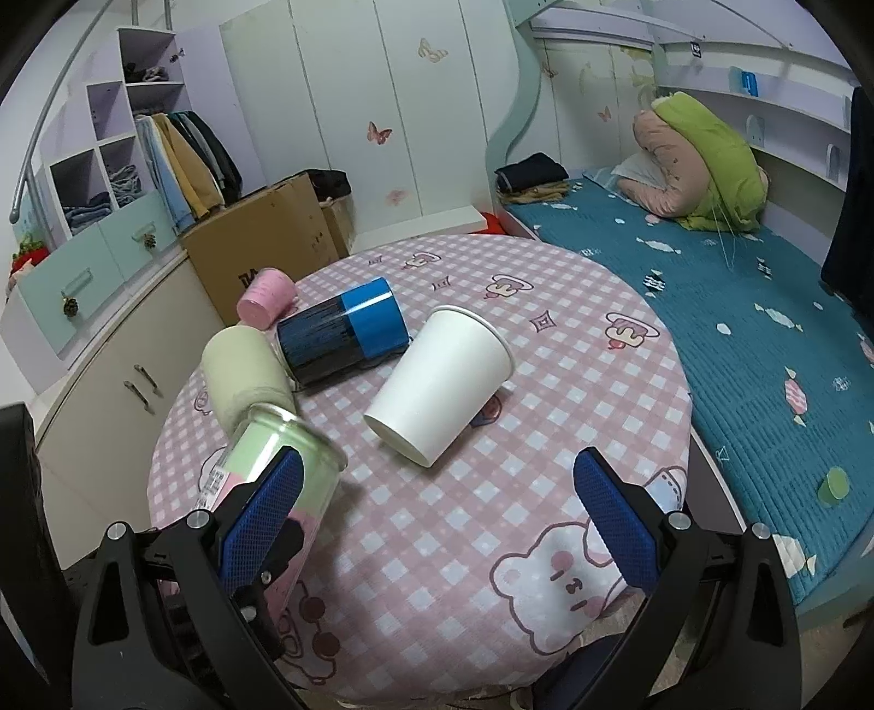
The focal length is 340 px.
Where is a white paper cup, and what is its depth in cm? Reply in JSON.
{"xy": [437, 383], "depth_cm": 19.6}
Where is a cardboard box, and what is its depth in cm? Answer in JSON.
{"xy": [263, 246], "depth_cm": 94.9}
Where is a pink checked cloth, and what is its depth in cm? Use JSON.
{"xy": [492, 492], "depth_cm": 18.9}
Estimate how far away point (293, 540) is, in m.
0.124
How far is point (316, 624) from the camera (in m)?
0.138
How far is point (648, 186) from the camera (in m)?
1.102
